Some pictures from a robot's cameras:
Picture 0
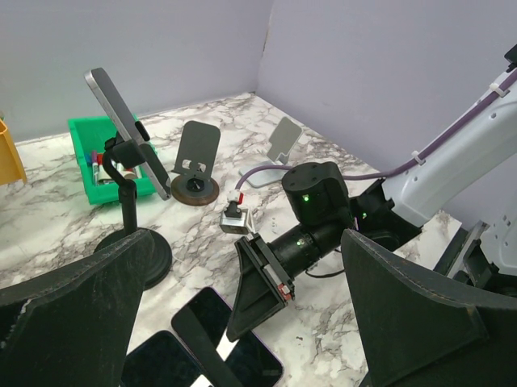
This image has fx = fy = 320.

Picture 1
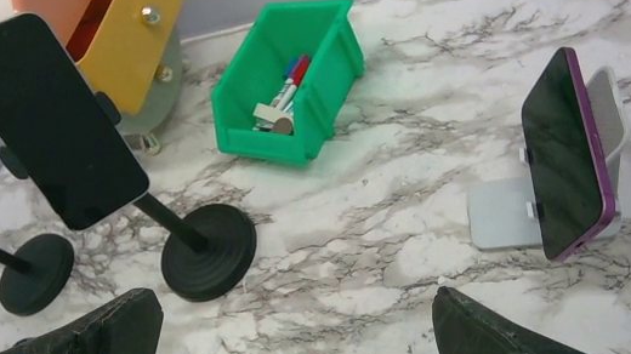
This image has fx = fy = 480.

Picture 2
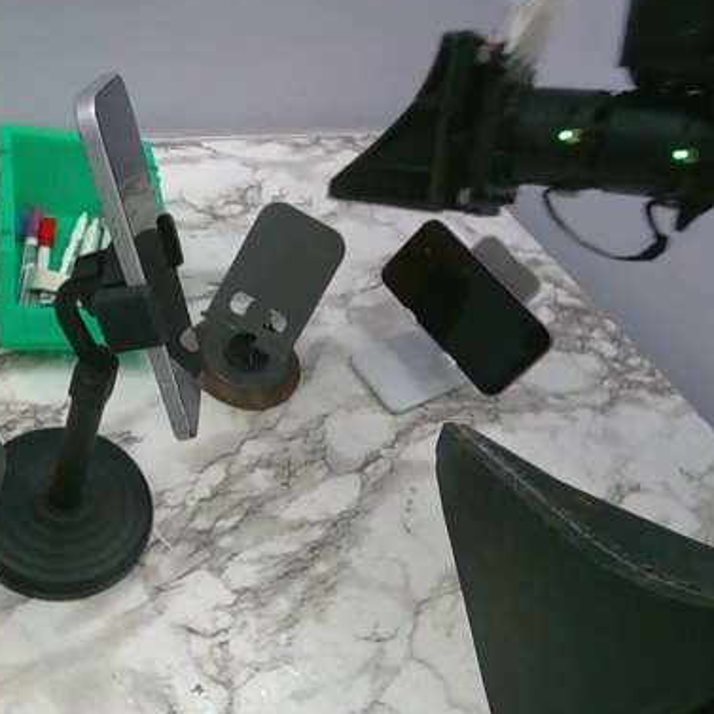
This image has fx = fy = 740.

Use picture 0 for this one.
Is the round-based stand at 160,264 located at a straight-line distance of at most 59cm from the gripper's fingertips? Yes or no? Yes.
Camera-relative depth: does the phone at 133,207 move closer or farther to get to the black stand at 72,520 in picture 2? Farther.
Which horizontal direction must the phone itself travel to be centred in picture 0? Right.
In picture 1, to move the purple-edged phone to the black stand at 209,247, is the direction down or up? Down.
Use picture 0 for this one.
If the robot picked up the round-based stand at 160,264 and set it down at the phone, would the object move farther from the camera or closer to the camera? Closer.
